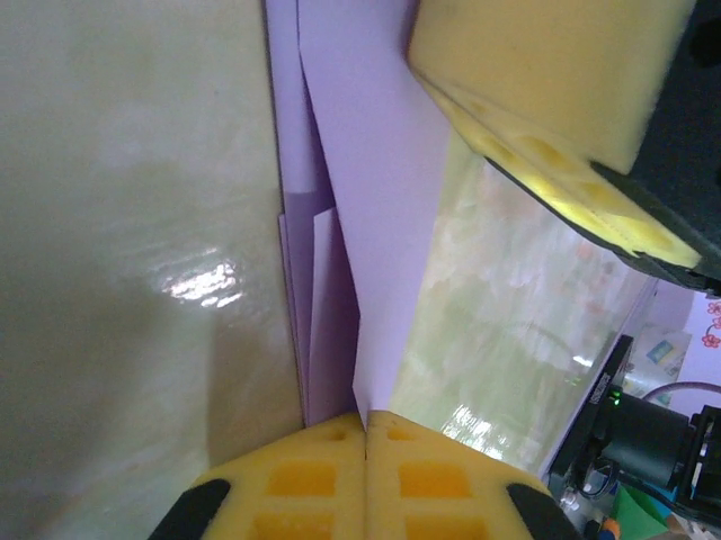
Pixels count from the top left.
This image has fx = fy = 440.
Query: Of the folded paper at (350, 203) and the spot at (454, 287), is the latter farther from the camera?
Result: yes
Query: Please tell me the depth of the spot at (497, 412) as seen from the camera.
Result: 17.6cm
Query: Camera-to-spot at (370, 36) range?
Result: 6.9cm
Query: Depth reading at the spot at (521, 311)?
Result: 16.5cm
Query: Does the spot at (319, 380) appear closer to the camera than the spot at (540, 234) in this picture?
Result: yes
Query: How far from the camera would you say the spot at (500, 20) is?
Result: 6.4cm
